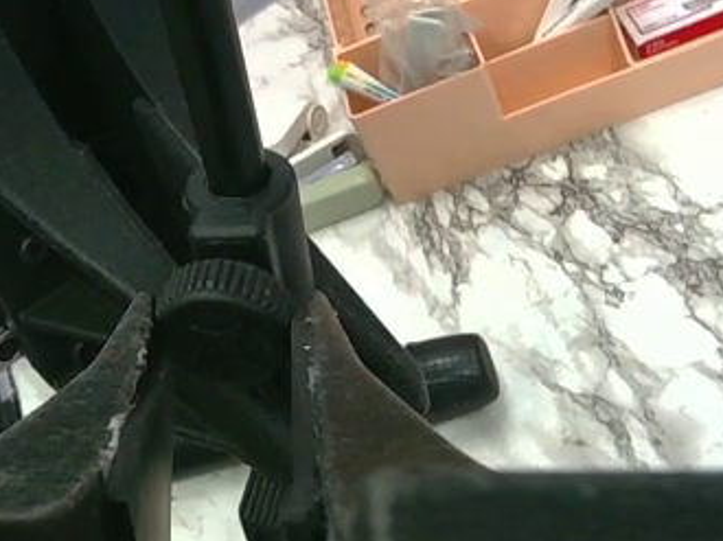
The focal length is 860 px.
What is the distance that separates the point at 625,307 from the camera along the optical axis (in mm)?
480

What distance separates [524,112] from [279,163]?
16.06 inches

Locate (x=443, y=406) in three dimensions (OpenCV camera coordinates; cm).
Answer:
(4.1, 6.9, 45.6)

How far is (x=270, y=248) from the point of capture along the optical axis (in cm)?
13.4

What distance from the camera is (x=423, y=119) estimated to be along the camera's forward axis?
0.51 m

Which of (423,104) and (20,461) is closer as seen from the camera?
(20,461)

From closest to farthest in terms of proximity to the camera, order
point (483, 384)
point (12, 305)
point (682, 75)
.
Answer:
point (12, 305) → point (483, 384) → point (682, 75)

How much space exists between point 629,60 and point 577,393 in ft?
0.66

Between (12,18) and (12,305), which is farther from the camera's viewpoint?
(12,305)

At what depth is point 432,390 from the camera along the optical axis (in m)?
0.45

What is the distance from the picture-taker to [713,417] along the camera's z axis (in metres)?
0.43

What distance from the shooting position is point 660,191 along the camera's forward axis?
1.675 ft

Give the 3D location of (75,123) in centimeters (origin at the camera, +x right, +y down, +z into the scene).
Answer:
(-6.1, -3.1, 17.8)

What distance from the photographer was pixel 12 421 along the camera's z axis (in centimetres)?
58.8

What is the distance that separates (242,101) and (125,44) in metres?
0.05

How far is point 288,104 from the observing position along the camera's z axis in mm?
667

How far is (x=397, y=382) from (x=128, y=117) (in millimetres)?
77

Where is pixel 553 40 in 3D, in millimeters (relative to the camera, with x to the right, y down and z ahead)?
(115, -139, 519)

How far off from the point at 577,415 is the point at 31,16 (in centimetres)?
36.3

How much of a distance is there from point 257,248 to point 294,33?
0.62m

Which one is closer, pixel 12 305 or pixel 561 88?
pixel 12 305

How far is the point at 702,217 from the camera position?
1.618ft

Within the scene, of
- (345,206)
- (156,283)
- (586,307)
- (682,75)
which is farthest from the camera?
(345,206)
